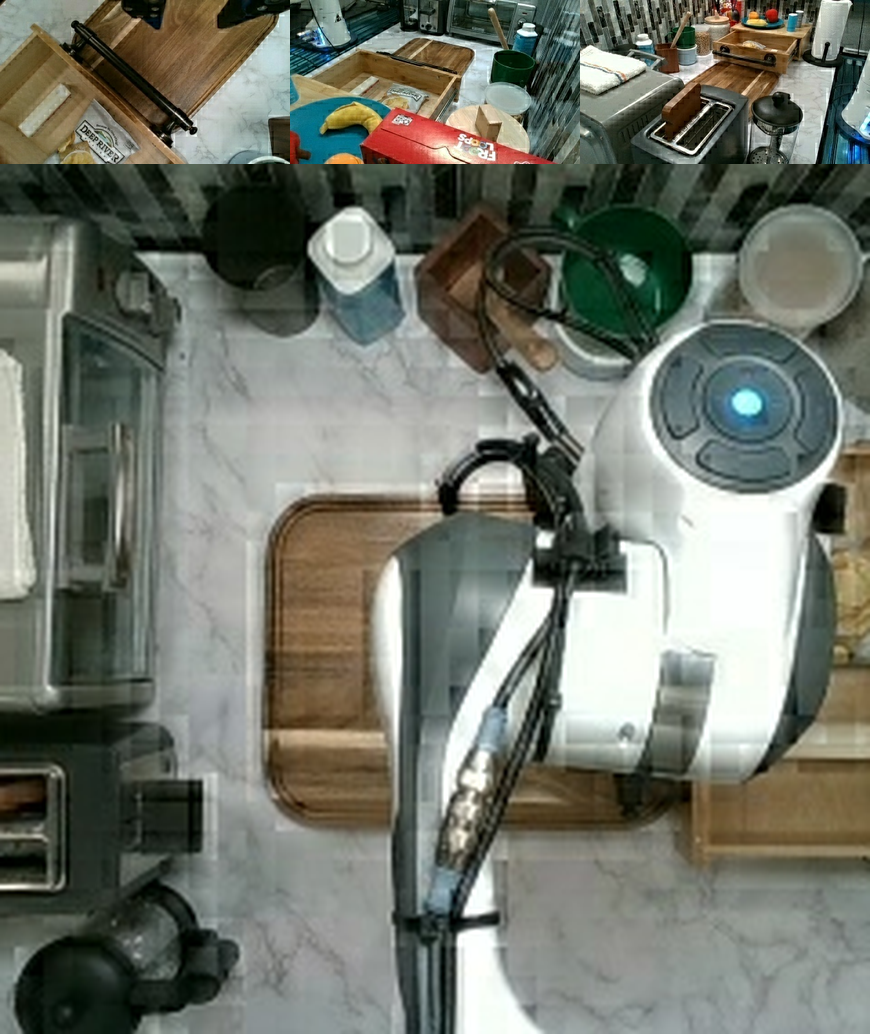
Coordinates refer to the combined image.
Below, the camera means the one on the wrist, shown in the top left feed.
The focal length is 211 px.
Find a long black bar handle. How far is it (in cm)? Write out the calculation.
Pixel: (133, 77)
Opposite edges: (73, 22), (194, 131)
Apparent span = √((194 - 73)² + (131 - 22)²) = 163 px
True span ≈ 29.4 cm
Distance = focal length × true span / apparent span = 211 × 29.4 / 163 = 38.1 cm
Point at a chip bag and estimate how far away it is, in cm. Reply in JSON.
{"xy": [99, 140], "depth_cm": 39.3}
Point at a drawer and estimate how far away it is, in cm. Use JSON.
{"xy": [40, 102], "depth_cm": 44.0}
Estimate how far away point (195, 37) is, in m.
0.455
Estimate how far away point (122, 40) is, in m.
0.463
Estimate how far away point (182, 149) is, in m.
0.433
